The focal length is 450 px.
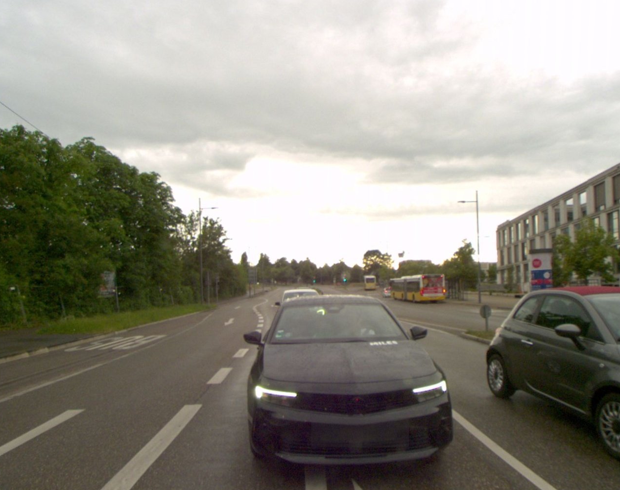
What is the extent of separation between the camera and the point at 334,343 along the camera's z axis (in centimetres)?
632

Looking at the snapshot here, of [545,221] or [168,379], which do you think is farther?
[545,221]

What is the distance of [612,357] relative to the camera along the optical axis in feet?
12.9

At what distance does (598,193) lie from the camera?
5712 cm

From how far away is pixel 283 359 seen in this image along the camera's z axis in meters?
4.27

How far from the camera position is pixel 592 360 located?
4123 mm

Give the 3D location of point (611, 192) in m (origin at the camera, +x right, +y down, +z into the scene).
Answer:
(35.13, -5.74, 53.72)

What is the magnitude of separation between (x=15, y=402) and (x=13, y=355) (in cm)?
587

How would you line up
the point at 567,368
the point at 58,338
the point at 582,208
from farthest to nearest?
the point at 582,208 → the point at 58,338 → the point at 567,368

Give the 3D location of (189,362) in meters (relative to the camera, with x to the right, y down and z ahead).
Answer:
(-2.98, 2.93, 10.69)

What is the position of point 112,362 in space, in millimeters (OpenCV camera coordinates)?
(-5168, 3110, 11265)

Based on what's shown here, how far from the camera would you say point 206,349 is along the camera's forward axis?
12858 mm

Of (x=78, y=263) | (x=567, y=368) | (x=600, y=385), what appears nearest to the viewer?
(x=600, y=385)

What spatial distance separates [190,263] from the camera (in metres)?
57.9

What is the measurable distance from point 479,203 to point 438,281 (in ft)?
29.8

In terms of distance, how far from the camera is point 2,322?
62.9ft

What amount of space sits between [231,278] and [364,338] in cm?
6754

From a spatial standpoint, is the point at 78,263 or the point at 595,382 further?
the point at 78,263

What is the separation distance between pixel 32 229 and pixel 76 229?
3.30 m

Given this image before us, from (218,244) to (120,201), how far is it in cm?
3276

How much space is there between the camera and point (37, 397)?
7558 mm

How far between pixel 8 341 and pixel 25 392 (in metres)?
8.86

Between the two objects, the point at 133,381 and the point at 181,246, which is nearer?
the point at 133,381
